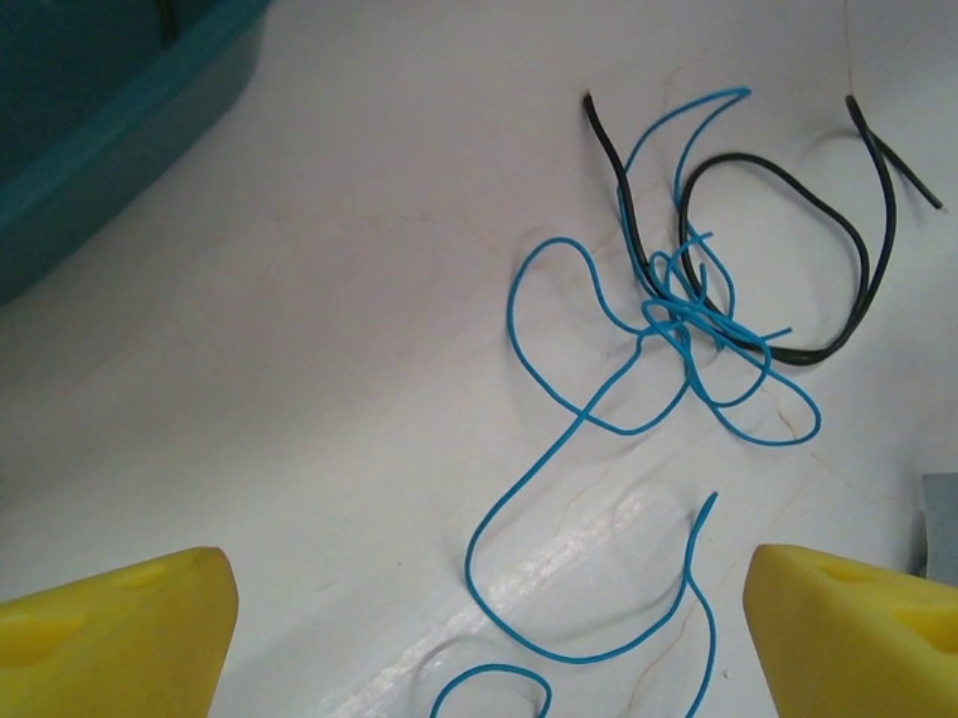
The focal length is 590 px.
I need to line up with the dark teal plastic tray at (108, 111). How far sideways? Tell me briefly.
It's 0.069 m to the left.
Distance the end effector must still advance to draw even with the dark teal plastic tray? Tell me briefly.
Around 0.044 m forward.
Need the vertical delta between the gripper's pointing axis and the dark teal plastic tray in end-effector coordinates. Tell me briefly.
Shift 0.067 m up to line up.
